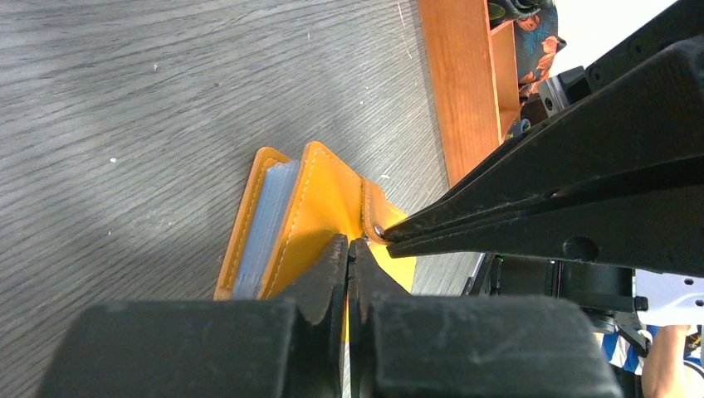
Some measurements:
Q1. What's the left-right separation from the fingertips to the card holder located at <338, 205>? Answer in metres.
A1. Left 0.003 meters

Q2. In gripper-forward terms, how far away is the card holder located at <338, 205> from the tips? Answer in metres.
A2. 0.008 meters

